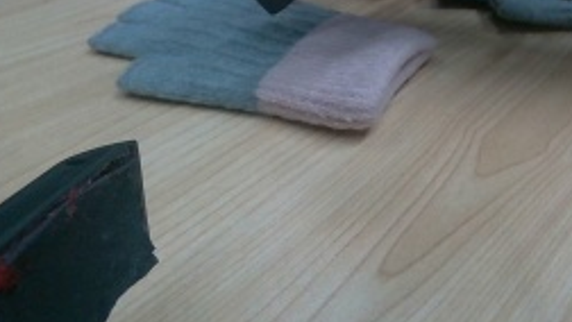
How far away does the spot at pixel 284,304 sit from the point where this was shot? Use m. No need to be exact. 0.14 m.
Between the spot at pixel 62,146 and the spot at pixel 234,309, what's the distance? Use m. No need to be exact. 0.11 m.
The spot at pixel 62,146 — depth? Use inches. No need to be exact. 8 in.
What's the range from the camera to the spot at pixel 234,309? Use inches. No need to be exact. 6 in.
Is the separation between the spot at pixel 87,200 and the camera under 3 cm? No.
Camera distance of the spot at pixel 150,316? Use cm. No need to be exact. 14 cm.
